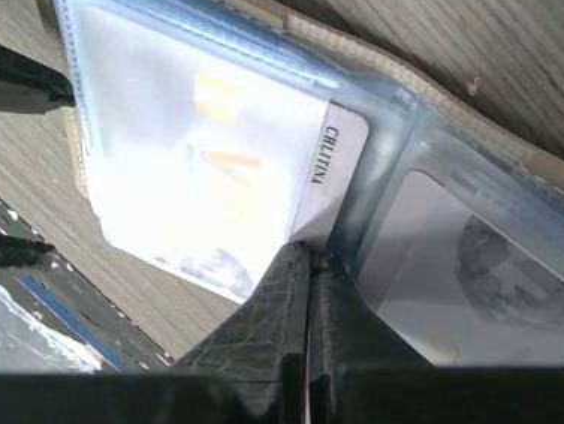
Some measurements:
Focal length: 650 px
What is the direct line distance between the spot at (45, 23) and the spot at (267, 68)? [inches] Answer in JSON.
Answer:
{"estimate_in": 2.3}
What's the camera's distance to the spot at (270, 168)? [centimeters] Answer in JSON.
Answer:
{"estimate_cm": 12.5}
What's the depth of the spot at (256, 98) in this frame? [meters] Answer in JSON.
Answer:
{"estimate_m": 0.111}
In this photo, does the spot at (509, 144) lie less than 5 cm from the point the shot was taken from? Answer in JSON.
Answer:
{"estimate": false}
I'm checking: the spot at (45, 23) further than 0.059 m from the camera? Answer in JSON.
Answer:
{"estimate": true}
